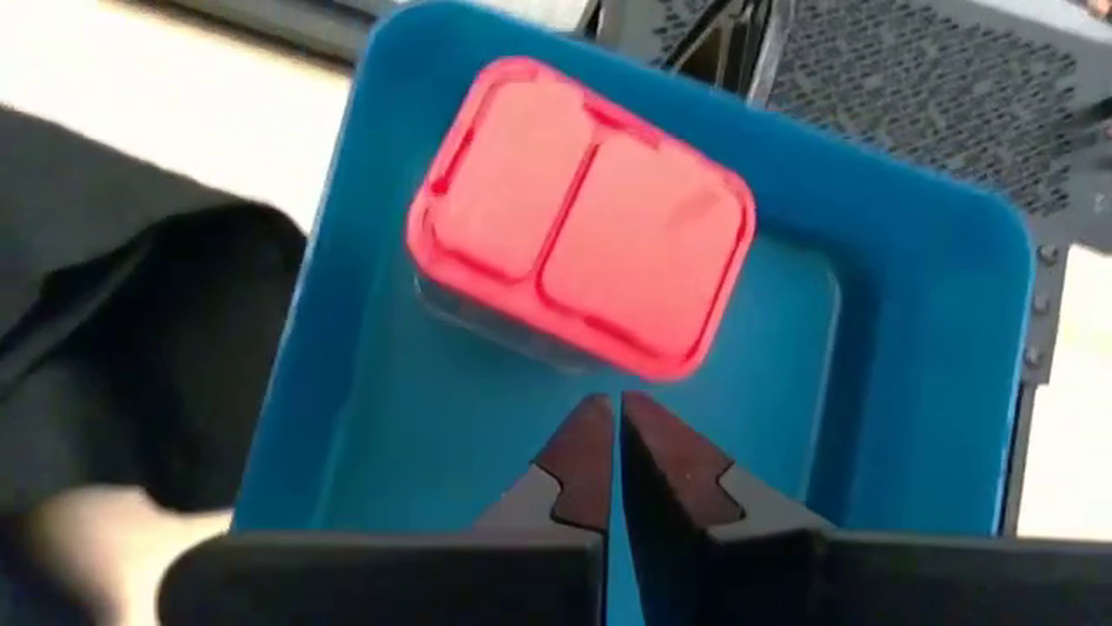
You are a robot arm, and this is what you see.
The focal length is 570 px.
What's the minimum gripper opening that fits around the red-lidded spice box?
63 mm

